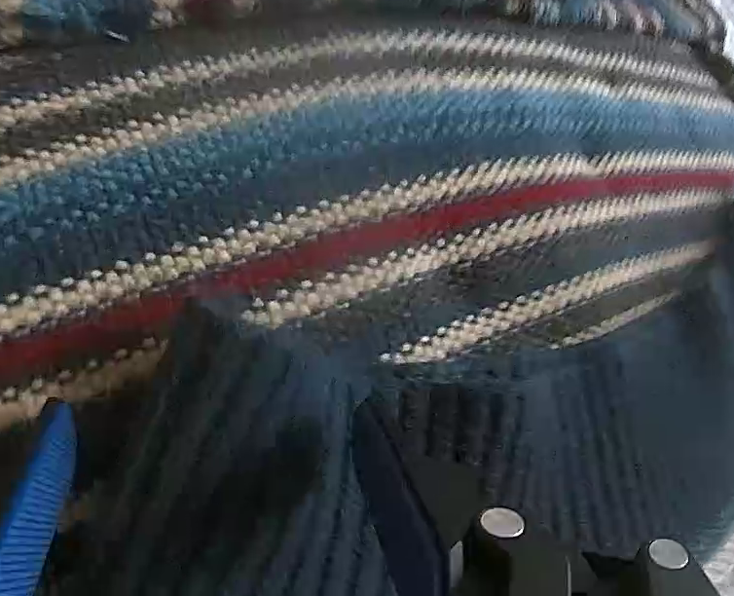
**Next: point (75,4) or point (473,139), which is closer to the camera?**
Point (75,4).

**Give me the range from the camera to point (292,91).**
Approximately 17.3 cm.

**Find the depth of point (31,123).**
Approximately 13.3 cm.

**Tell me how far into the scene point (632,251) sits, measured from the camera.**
Approximately 23.0 cm.

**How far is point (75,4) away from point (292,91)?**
Approximately 7.0 cm.

